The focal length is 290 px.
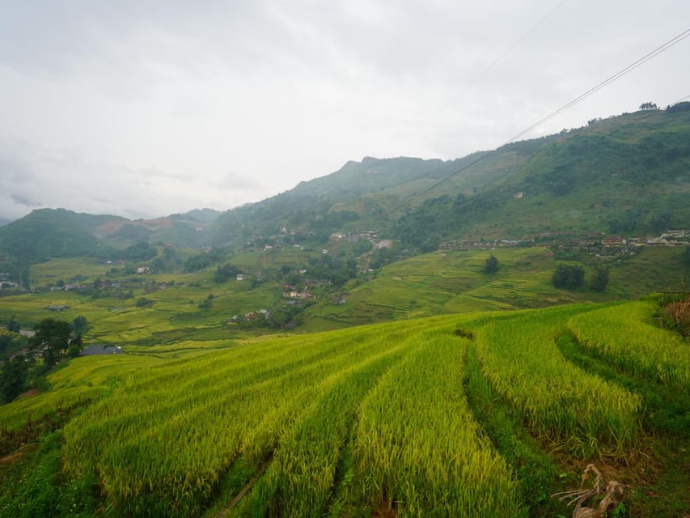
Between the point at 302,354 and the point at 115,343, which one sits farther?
the point at 115,343

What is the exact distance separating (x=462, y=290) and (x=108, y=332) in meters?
85.8

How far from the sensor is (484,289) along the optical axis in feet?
213

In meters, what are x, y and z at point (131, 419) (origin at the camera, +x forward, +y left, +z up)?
(5.95, 4.24, -3.24)

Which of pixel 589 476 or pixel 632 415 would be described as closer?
pixel 589 476

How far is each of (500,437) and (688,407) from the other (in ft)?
11.9

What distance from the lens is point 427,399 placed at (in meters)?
5.80

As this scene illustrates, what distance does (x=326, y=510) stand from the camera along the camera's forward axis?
3615 mm

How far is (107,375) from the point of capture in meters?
20.6

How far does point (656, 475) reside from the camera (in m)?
3.78

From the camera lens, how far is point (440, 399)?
577 centimetres

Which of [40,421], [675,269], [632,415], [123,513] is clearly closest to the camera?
[123,513]

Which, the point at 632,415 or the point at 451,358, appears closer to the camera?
the point at 632,415

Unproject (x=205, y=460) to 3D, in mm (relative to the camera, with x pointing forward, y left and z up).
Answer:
(4466, 2091, -3079)

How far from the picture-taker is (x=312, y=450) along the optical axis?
4425 mm

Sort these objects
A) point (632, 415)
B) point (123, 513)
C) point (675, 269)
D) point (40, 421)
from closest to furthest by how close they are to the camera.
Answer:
point (123, 513)
point (632, 415)
point (40, 421)
point (675, 269)

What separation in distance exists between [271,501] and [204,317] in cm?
8794

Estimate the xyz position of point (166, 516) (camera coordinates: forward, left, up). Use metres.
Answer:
(3.79, 2.27, -3.32)

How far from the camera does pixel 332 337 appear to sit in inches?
577

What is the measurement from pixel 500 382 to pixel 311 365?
18.1ft

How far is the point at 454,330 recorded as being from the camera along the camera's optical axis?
12773 mm

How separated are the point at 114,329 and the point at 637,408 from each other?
94.2 metres

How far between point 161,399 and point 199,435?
267 centimetres
